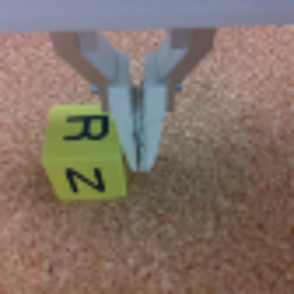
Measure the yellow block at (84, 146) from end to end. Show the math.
Actual span ≈ 4.7 cm
Edge pixels: (84, 106), (84, 197)
Span in pixels = 197 - 106 = 91 px
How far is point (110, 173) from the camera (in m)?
0.183
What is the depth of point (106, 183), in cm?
19.3
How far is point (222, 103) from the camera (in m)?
0.227
